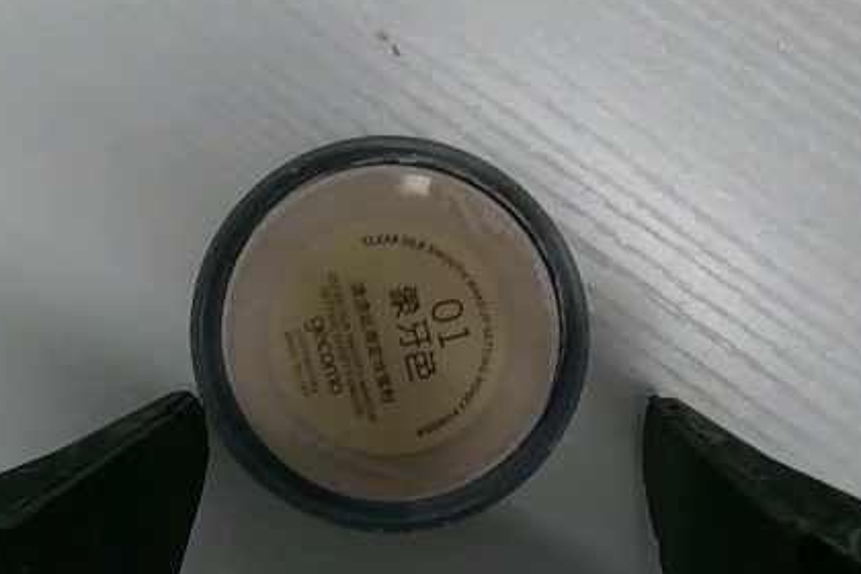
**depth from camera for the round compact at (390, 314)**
roughly 123mm

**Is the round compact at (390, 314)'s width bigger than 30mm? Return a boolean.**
true

